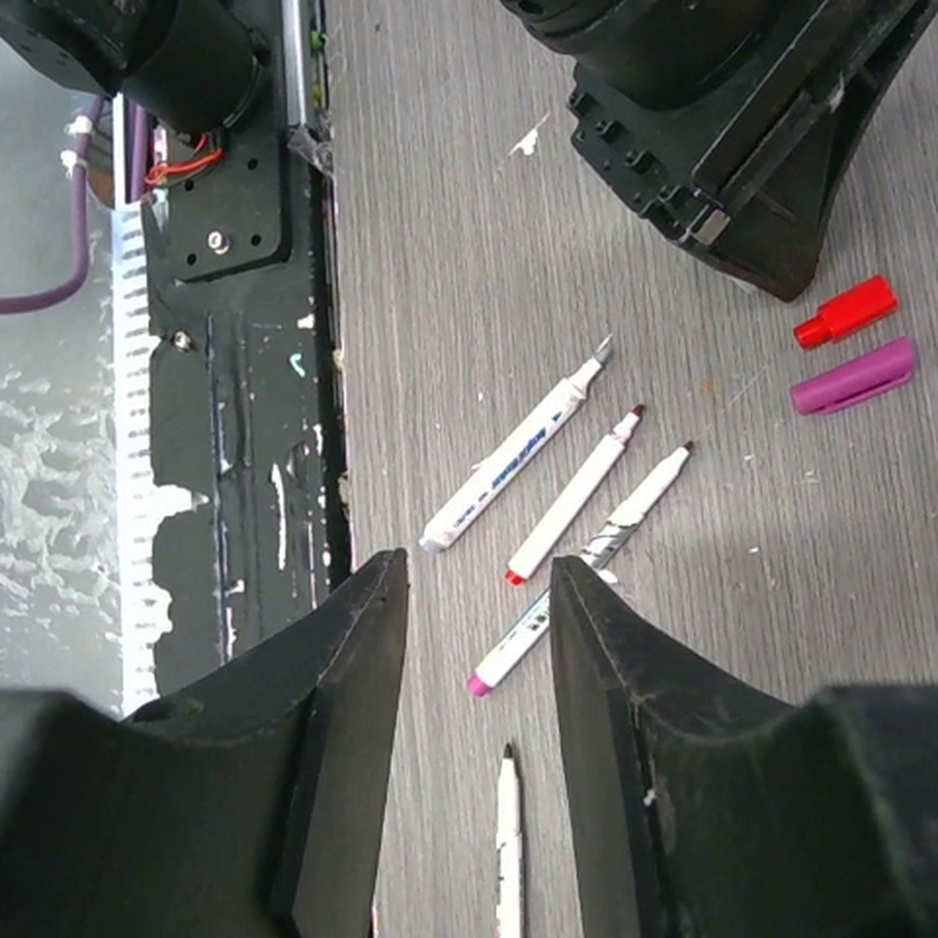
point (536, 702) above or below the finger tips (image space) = below
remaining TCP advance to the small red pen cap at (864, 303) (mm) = 136
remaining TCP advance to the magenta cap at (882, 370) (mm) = 116
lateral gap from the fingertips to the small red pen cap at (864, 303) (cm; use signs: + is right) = +13.4
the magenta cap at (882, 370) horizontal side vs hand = right
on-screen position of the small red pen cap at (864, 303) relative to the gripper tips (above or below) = above
